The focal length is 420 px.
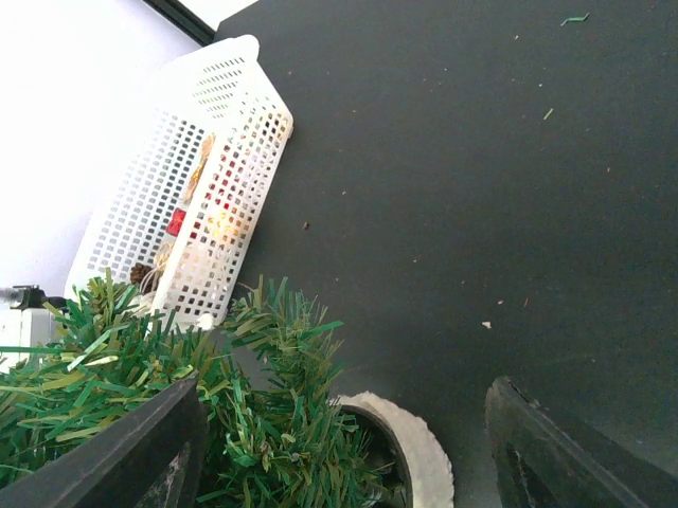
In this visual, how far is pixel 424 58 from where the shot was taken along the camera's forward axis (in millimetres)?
407

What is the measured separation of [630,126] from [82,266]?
24.30 inches

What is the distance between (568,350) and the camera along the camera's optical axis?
9.93 inches

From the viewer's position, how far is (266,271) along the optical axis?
461 mm

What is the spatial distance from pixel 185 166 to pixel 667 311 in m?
0.590

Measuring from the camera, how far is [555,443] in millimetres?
65

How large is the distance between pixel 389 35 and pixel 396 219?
0.226 metres

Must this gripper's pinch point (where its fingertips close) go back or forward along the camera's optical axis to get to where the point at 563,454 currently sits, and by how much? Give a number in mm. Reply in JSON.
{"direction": "back", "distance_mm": 32}

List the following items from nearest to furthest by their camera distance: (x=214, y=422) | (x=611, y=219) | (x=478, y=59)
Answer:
(x=214, y=422)
(x=611, y=219)
(x=478, y=59)

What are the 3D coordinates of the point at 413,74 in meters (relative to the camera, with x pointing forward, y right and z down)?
(0.410, 0.078, -0.180)

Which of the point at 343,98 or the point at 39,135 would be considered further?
the point at 39,135

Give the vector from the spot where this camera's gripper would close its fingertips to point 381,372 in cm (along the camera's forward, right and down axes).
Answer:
(23.4, 3.5, 6.0)

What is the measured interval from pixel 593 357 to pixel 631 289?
4.6 cm

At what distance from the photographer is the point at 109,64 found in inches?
27.48

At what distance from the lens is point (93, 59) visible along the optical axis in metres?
0.680

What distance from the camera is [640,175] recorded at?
257 mm

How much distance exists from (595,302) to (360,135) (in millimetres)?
271

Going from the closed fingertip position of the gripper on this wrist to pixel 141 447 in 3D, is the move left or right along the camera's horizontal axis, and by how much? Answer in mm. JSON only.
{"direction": "left", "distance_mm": 34}

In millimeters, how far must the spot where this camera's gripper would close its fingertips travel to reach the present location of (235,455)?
49

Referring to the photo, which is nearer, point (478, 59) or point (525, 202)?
point (525, 202)

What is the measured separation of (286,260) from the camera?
0.444 meters

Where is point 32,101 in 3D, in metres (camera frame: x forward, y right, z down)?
(0.623, -0.460, -0.235)

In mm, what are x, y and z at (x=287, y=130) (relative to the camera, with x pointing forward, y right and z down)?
(501, -57, -151)

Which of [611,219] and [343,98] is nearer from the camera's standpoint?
[611,219]

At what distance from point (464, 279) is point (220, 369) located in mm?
218

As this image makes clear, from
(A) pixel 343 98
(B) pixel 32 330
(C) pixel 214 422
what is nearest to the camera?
(C) pixel 214 422

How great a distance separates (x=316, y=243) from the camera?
42.3cm
